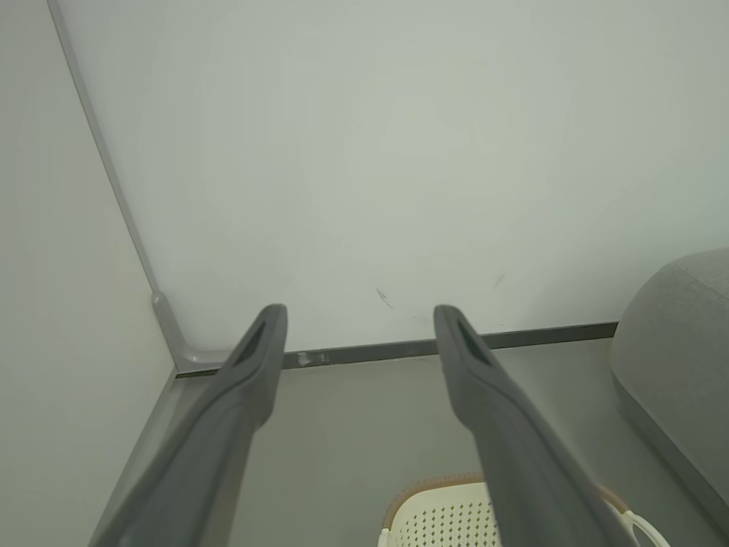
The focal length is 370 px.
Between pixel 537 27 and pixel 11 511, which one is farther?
pixel 537 27

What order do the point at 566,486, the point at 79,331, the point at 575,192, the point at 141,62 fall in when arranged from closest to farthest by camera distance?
the point at 566,486, the point at 79,331, the point at 141,62, the point at 575,192

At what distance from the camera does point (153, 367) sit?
29.70 inches

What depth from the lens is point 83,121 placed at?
2.117ft

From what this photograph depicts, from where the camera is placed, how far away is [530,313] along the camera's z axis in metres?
0.899

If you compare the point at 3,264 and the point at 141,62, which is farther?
the point at 141,62

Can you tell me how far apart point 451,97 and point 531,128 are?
0.169m

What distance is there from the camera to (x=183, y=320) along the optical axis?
855 mm

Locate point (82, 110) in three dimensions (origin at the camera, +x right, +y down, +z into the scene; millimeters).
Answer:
(-495, -287, 642)

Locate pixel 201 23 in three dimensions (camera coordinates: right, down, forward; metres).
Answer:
(-0.271, -0.418, 0.618)

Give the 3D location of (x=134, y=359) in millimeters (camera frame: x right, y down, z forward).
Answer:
(-440, 165, 693)

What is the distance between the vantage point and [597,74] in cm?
66.0

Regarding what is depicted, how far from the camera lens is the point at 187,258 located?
0.793m

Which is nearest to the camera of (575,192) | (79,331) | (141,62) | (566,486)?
(566,486)

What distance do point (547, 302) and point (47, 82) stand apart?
1.061 m

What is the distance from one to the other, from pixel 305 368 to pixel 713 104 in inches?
40.42

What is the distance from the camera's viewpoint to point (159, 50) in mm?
633

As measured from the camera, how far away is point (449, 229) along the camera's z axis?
79.3 centimetres

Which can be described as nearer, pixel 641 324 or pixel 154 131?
pixel 641 324

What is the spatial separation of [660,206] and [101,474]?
1.181 metres

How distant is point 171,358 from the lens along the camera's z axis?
2.728 ft

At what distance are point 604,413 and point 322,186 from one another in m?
0.750

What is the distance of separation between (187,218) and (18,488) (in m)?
0.509
